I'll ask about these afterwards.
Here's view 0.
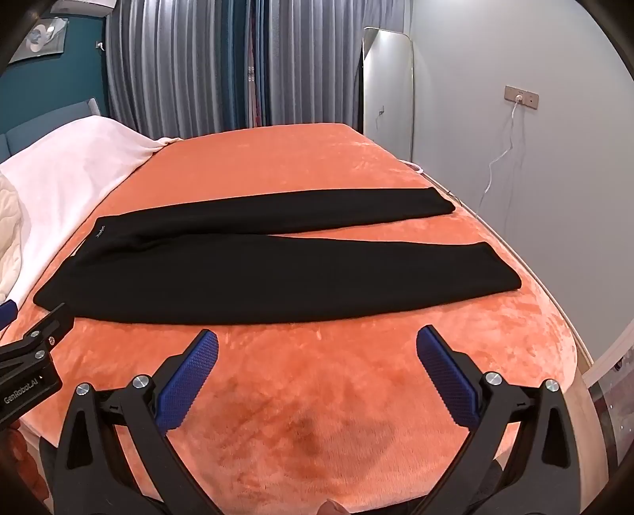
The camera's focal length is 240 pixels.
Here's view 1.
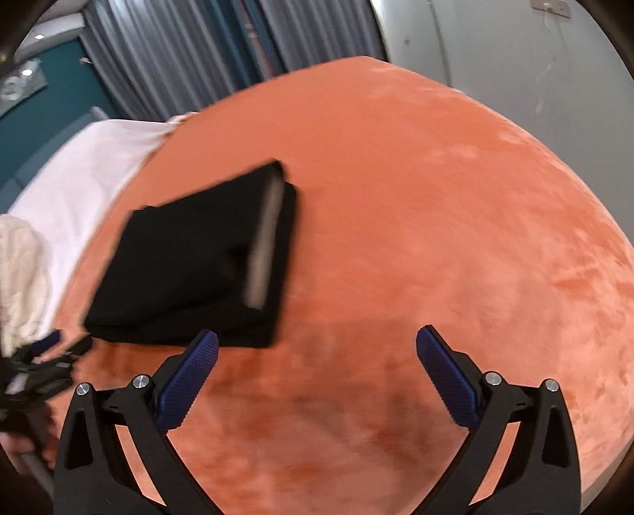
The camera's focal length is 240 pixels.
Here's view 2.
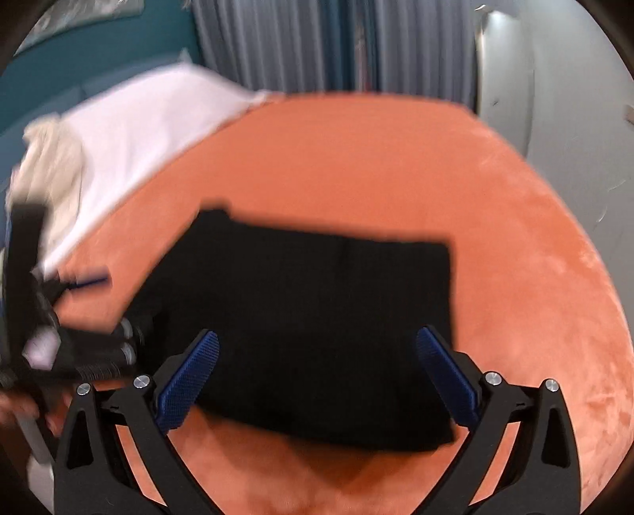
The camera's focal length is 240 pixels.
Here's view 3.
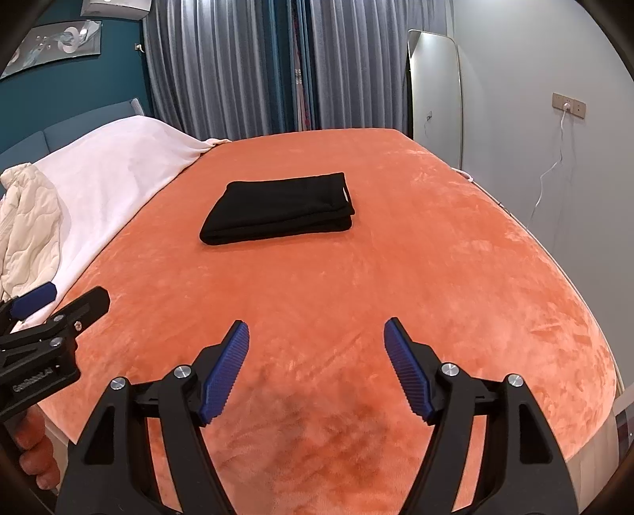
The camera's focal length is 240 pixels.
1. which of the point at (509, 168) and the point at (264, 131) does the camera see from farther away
The point at (264, 131) is farther.
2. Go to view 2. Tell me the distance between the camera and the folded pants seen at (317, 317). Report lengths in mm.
The camera is 188 mm from the folded pants seen at (317, 317).
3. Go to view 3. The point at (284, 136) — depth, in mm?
Roughly 1312 mm from the viewpoint.
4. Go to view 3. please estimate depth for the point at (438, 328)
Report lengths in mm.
Estimated at 244 mm.
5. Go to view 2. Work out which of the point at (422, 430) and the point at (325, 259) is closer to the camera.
Should be the point at (422, 430).
